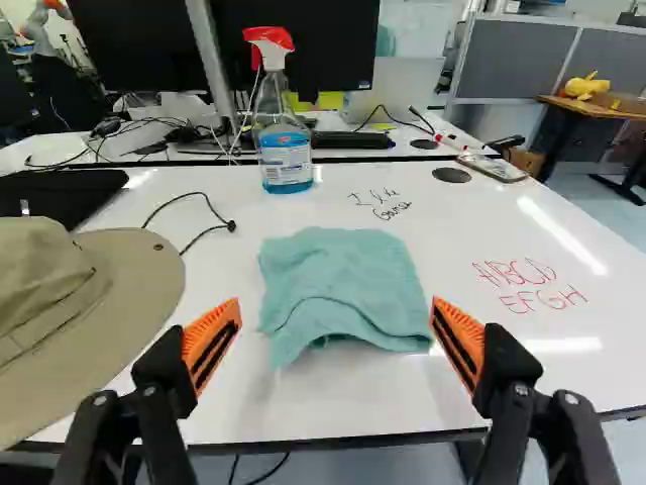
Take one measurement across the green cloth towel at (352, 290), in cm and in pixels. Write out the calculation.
Physical span: about 18.8 cm
Opposite edges: (262, 301), (418, 283)
Apparent span = sqrt((418 - 262)^2 + (301 - 283)^2) = 157 px
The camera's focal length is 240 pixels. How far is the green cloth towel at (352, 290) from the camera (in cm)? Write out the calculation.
Depth = focal length * physical span / apparent span = 240 * 18.8 / 157 = 28.7 cm
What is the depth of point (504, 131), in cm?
229.6
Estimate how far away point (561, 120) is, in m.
1.91
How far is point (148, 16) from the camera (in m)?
0.49
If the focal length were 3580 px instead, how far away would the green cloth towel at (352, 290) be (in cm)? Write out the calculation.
Depth = focal length * physical span / apparent span = 3580 * 18.8 / 157 = 428.7 cm
